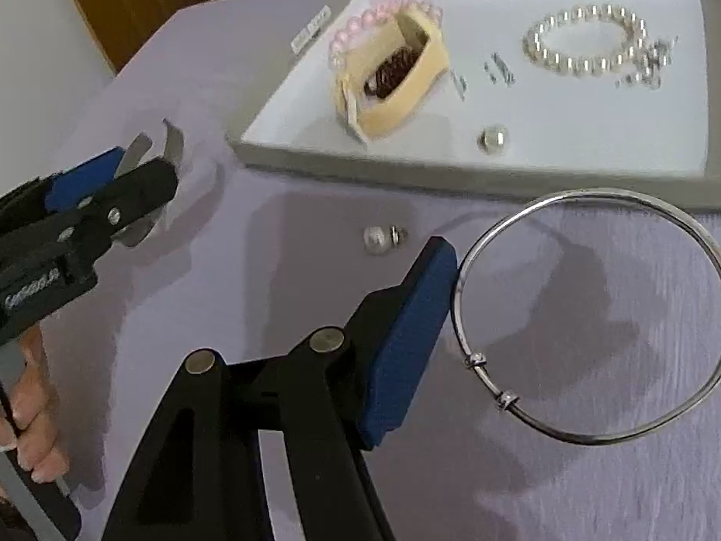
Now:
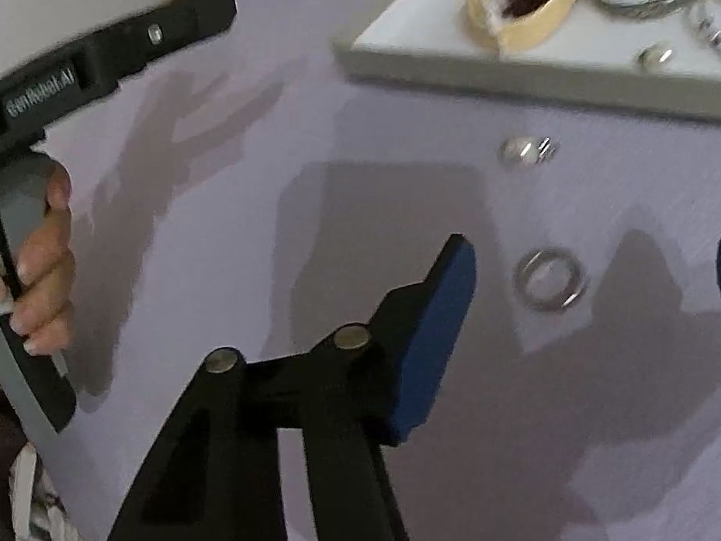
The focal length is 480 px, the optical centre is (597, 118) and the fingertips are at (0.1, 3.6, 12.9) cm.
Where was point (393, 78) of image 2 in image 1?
[278, 167]
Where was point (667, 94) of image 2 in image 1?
[502, 177]
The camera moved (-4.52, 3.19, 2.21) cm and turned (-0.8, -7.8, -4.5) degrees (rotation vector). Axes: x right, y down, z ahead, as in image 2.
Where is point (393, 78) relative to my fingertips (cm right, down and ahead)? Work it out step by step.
Same point in image 1: (278, 167)
Lens distortion: too large to triangulate
Estimated depth ≈ 22.9 cm
Right of the camera ≈ -10.4 cm
Down from the camera ≈ -2.1 cm
From the fingertips = (right, down, depth) - fingertips = (-10.4, -2.1, 22.9) - (0.1, 3.6, 12.9) = (-10.5, -5.7, 10.0) cm
Between the fingers? no
